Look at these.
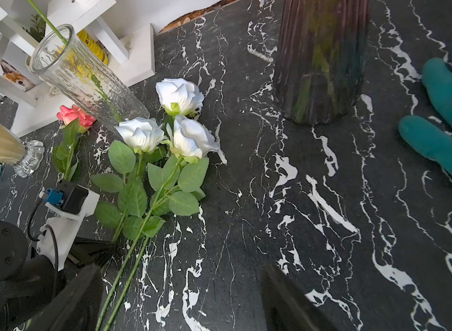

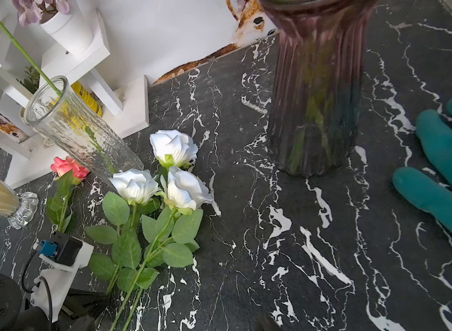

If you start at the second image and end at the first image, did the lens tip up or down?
Down.
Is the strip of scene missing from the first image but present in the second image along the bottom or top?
Top.
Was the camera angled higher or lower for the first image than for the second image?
Lower.
